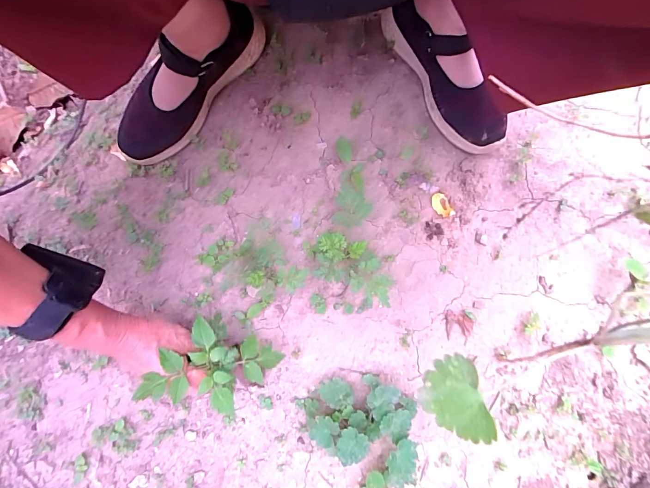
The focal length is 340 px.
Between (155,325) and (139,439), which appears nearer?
(155,325)

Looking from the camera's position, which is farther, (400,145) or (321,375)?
(400,145)

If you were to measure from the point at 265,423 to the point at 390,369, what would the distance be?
0.520 feet

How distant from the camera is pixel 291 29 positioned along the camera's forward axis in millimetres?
480

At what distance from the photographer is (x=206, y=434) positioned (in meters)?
0.388

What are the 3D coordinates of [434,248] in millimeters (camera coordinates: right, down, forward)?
(140, 6, 440)

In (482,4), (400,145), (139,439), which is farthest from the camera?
(400,145)

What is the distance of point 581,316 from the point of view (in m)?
0.430

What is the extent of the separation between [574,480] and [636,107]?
0.484m

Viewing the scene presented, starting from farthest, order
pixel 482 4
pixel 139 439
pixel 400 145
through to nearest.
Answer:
pixel 400 145
pixel 139 439
pixel 482 4

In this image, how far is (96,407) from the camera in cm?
39.0

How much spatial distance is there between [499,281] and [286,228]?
278 millimetres

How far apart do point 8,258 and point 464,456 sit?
0.483m

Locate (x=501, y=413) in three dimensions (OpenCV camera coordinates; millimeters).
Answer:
(207, 200, 404)

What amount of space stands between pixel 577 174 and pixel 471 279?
0.205 metres

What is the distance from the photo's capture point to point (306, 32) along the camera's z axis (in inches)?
19.03

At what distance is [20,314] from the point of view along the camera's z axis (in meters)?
0.253

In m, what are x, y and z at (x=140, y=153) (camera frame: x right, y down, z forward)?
(-0.228, -0.112, 0.420)

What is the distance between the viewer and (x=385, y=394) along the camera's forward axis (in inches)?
14.48

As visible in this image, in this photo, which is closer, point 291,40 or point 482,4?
point 482,4

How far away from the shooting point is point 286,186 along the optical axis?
0.442 meters

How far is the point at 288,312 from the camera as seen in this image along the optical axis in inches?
16.61

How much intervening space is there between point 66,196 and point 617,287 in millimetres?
723
